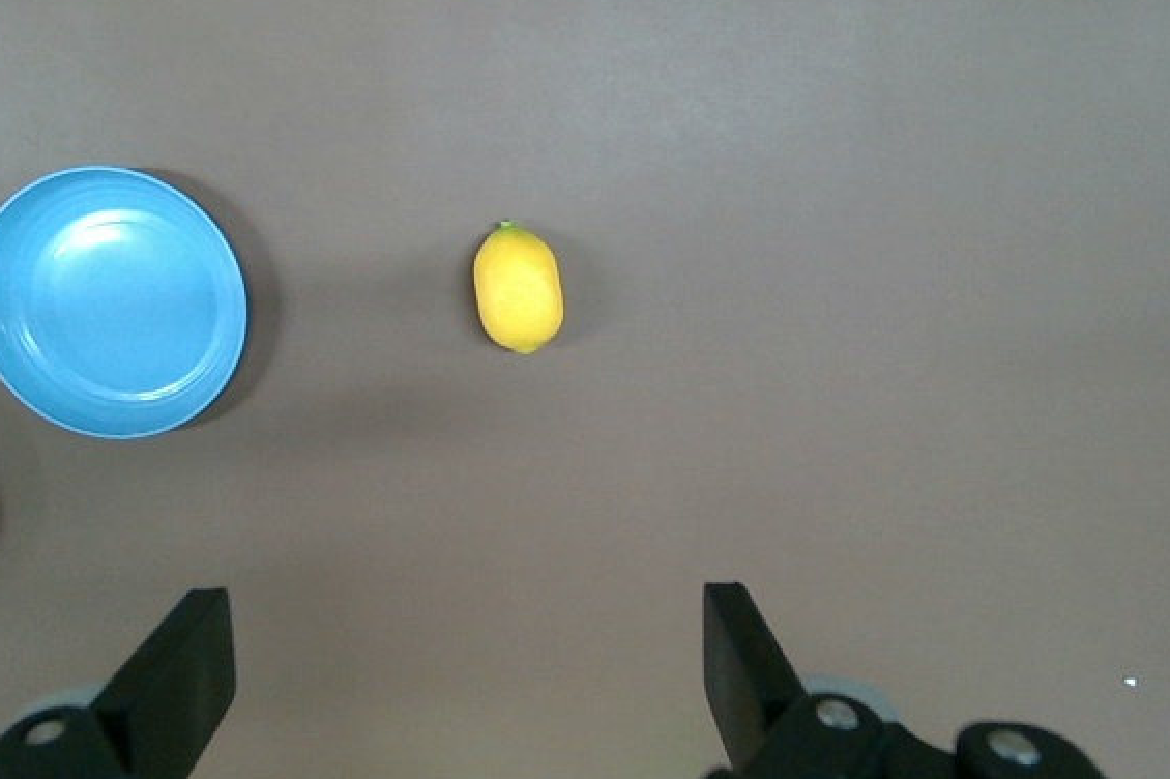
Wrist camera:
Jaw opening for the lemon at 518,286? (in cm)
About 6.1 cm

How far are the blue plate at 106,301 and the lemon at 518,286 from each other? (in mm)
About 311 mm

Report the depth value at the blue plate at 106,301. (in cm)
About 59.1 cm

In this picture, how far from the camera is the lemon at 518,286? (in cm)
About 53.7 cm

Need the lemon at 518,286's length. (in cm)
About 8.8 cm

